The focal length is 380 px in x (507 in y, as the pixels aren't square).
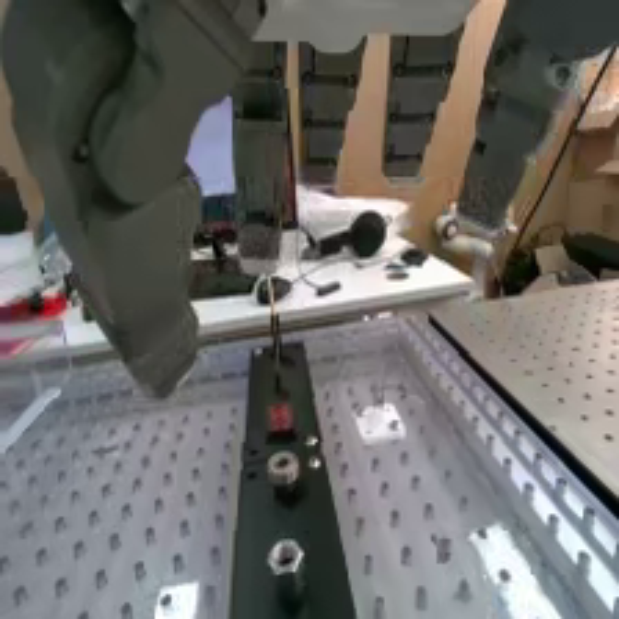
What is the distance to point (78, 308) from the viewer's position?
100.7 centimetres

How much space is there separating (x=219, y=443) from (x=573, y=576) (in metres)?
0.270

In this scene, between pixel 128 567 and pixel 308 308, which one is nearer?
pixel 128 567

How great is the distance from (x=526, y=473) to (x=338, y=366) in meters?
0.215

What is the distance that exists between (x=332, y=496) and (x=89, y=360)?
2.370ft

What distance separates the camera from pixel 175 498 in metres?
0.294

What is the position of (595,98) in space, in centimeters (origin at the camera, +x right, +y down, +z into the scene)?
(206.5, -116.1, 275.1)

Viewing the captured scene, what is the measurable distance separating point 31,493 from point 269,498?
211 millimetres

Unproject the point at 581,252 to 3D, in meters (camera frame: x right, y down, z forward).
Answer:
(1.571, -0.245, 2.198)

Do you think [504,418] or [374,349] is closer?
[504,418]

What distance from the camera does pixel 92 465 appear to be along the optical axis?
1.114 ft

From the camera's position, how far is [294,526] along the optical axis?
251mm

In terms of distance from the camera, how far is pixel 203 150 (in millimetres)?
1103

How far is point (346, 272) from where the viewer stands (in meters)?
1.027

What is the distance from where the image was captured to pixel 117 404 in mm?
423

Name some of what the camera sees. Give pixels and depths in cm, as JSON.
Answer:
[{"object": "larger nut", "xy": [288, 556], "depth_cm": 21.5}]

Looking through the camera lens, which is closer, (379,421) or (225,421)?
(379,421)

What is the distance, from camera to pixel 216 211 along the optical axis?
1123 mm
